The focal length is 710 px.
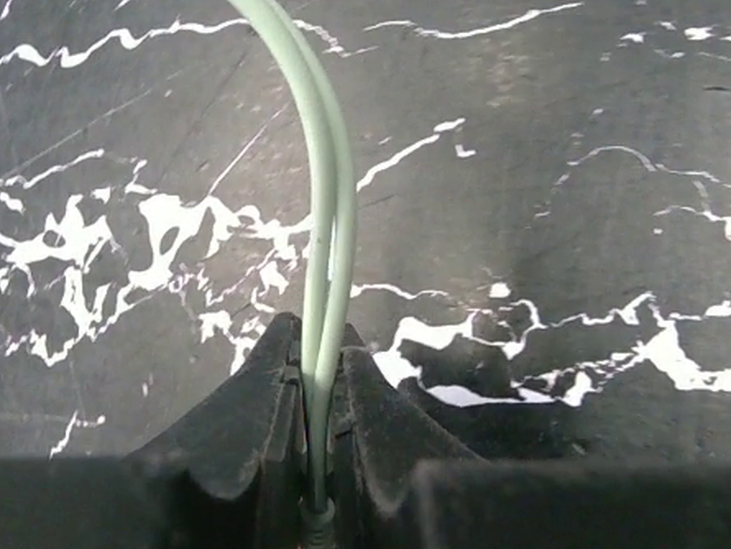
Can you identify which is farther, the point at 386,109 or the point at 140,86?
the point at 140,86

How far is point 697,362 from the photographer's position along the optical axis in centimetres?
15.7

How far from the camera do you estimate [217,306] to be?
7.72 inches

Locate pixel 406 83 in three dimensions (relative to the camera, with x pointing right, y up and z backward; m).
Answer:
(0.011, 0.050, -0.184)

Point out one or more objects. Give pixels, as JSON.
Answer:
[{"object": "pale cable", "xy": [303, 94]}]

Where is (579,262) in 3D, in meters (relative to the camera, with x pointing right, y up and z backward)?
(0.049, 0.003, -0.166)

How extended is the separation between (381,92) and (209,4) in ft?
0.209

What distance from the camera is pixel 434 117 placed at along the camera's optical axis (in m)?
0.180

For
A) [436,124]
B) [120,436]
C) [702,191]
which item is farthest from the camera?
[120,436]

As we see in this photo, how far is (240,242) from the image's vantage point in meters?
0.196

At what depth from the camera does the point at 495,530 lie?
0.106ft

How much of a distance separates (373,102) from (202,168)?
0.175 ft

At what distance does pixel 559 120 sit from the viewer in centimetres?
17.0

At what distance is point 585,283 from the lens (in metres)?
0.165

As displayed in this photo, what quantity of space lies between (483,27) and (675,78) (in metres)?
0.047

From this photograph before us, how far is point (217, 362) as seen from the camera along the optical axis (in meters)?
0.194

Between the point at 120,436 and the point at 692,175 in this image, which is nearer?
the point at 692,175

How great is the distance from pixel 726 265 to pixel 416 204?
7.1 centimetres
